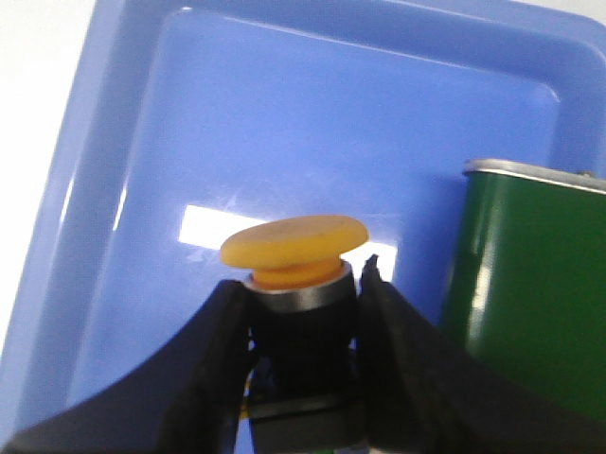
1. Quick one: depth of the spot at x=439, y=175, in cm?
24.0 cm.
2. does the spot at x=108, y=52 sit closer to the lens than the spot at x=392, y=330 does
(yes/no)
No.
3. So which is further, the spot at x=580, y=375 or the spot at x=120, y=152?
The spot at x=120, y=152.
4. For this image, is the spot at x=448, y=100 less than 10 cm away from the camera? (yes/no)
No.
